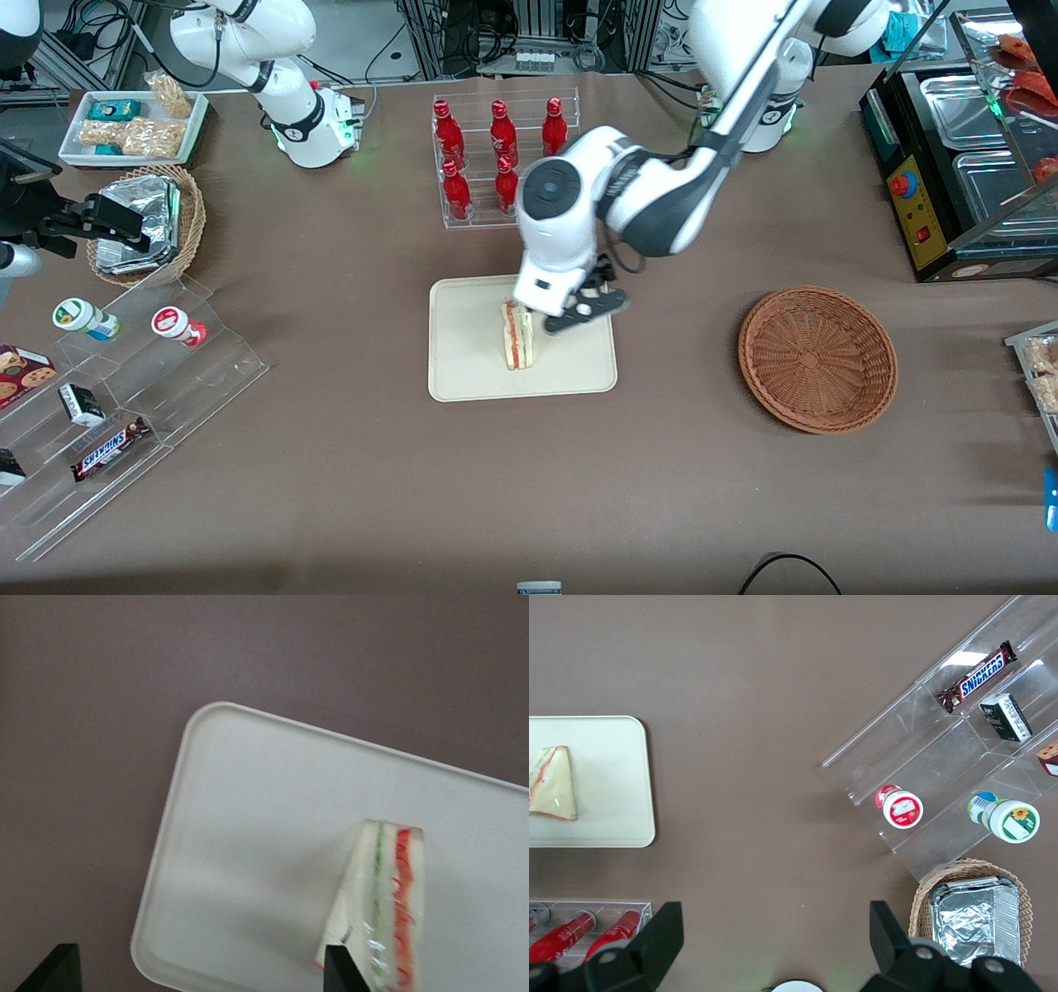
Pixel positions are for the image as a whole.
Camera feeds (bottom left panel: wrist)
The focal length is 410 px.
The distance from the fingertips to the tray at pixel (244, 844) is 0.209 m.
